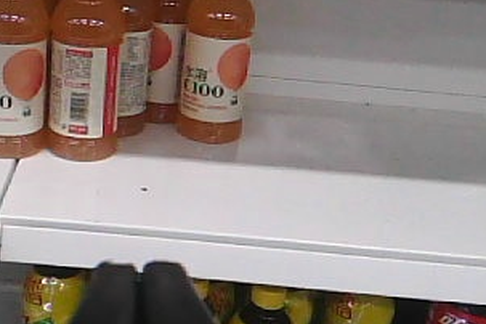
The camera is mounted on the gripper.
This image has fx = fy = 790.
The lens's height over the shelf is 0.307 meters.
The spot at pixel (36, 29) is 0.115 meters above the shelf.
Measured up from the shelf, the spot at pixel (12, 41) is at 0.107 meters.
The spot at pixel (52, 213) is 0.000 meters above the shelf.
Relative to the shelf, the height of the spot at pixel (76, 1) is 0.139 meters.
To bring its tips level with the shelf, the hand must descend 0.233 meters.
